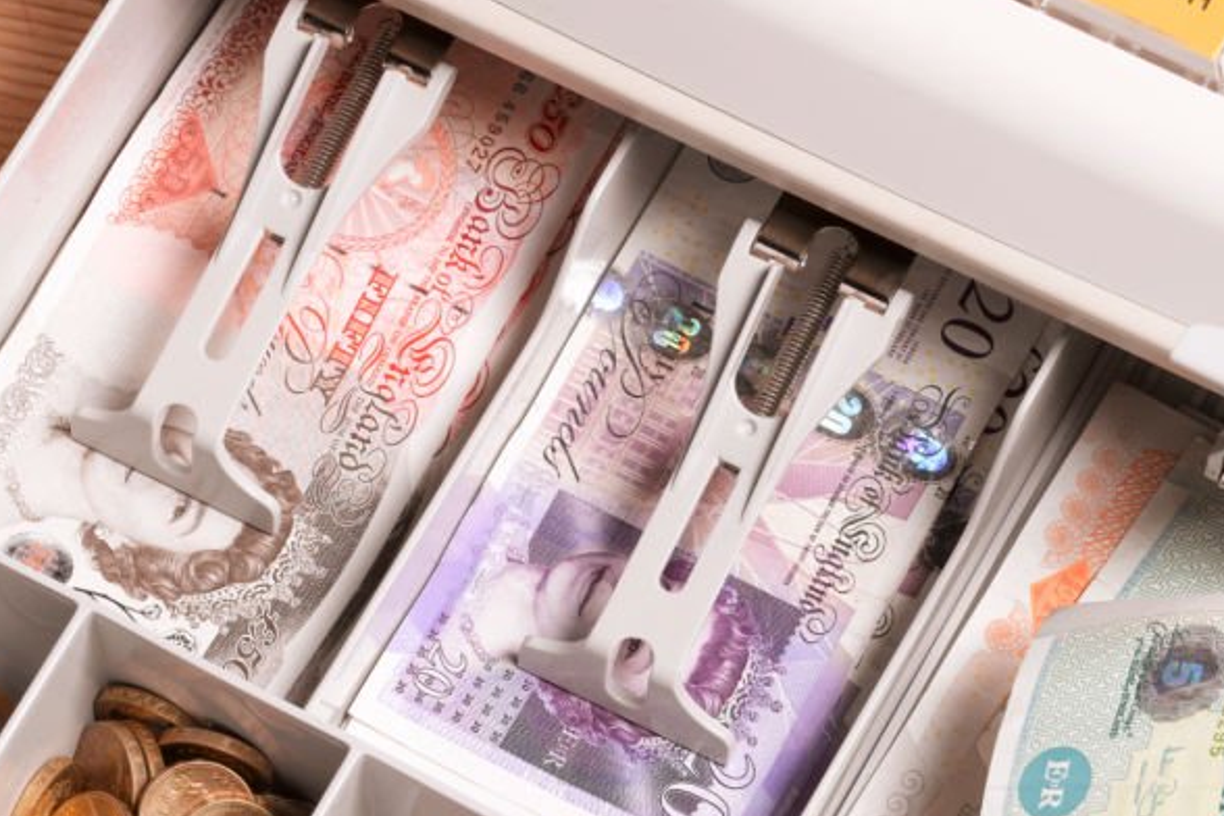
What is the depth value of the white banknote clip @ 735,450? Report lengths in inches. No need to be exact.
About 27 in from the camera.

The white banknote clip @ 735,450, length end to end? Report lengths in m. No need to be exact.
It measures roughly 0.10 m.

